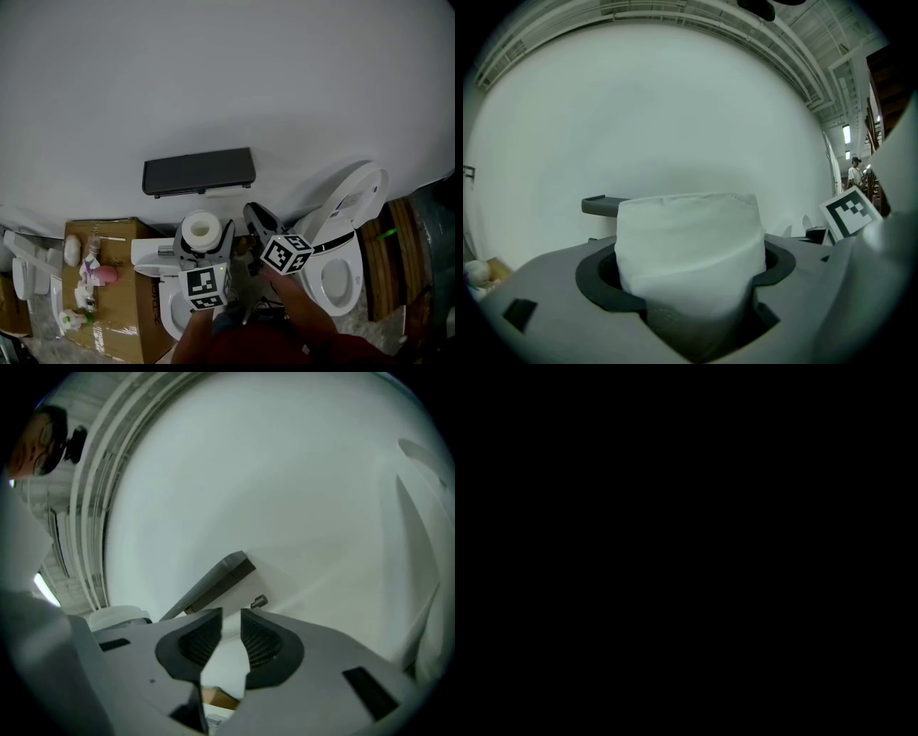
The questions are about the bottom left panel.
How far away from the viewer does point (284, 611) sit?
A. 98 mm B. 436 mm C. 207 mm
C
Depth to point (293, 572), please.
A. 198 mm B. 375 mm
A
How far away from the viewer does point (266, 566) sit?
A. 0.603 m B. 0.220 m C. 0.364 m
B
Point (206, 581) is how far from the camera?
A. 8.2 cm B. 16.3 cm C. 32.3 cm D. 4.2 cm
B
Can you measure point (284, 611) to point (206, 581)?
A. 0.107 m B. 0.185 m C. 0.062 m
B
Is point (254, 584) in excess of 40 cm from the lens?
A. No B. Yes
A
